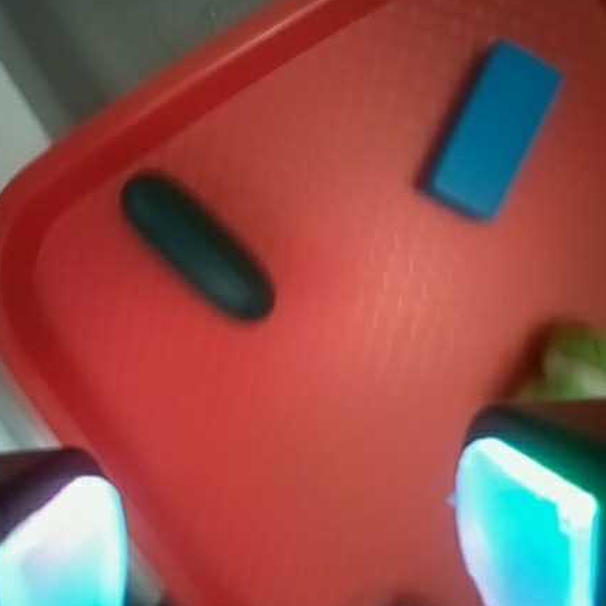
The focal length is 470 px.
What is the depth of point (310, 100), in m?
0.18
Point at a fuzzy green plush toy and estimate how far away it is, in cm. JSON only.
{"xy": [589, 362], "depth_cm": 16.7}
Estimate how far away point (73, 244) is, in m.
0.19
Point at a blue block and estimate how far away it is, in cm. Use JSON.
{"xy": [505, 112], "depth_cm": 17.0}
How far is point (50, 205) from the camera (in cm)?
17.7
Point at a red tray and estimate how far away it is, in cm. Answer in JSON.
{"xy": [279, 453], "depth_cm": 20.0}
